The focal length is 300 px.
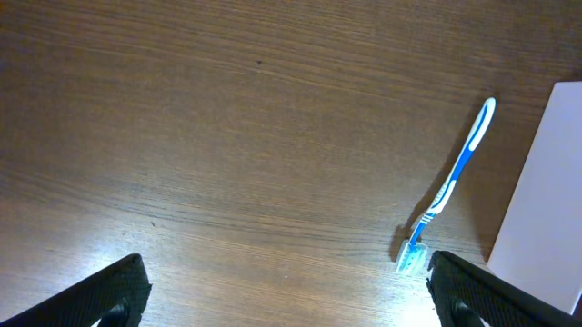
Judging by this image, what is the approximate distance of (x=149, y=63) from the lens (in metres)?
0.279

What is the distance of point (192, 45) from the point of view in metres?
0.273

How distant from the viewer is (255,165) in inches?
11.70

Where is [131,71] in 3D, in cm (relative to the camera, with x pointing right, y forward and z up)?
(-15.4, 28.2, 9.0)

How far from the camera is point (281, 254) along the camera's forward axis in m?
0.319

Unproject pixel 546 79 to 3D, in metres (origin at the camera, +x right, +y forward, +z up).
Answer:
(0.228, 0.262, 0.076)

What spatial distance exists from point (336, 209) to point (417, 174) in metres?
0.087

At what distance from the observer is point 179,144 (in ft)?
0.972

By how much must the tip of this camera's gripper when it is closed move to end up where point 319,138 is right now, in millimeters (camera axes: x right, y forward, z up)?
(28, 192, 59)

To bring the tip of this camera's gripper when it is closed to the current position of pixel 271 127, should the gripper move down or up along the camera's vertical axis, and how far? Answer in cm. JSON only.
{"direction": "up", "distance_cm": 6.9}

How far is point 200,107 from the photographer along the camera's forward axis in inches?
11.28

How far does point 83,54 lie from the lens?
0.281 meters

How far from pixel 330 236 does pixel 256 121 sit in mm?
142

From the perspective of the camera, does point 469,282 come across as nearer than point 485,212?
Yes

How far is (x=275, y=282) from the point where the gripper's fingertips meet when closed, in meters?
0.254

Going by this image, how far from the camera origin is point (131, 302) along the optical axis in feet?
0.280

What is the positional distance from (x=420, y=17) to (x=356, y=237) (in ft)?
0.712

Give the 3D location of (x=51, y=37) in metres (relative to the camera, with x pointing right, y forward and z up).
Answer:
(-0.230, 0.279, 0.121)

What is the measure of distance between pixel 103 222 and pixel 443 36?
1.282 ft

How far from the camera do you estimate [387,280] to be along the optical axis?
32.0cm

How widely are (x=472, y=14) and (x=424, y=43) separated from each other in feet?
0.149

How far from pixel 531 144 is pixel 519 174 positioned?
0.099 ft

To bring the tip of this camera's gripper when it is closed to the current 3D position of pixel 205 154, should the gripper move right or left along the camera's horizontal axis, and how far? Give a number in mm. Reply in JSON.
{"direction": "left", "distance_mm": 87}

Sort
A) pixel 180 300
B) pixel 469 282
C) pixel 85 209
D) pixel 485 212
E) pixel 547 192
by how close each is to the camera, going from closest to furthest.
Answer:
pixel 469 282 → pixel 547 192 → pixel 485 212 → pixel 85 209 → pixel 180 300

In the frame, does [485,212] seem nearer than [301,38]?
No

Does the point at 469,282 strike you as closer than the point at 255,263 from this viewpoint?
Yes

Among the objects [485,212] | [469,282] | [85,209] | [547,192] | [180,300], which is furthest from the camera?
[180,300]
